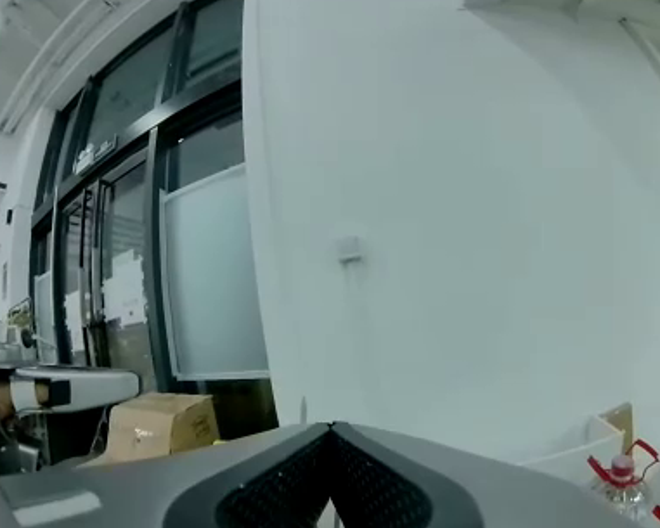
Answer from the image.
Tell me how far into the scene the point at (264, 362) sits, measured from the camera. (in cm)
Approximately 129.1 cm.
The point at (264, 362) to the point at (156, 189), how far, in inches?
Approximately 54.9 in.
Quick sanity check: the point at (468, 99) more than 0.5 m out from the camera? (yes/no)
Yes.
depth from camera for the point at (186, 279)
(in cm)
Approximately 152.3 cm.
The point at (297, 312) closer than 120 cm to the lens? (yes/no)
Yes.
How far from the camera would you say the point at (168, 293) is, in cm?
Approximately 154.7 cm.
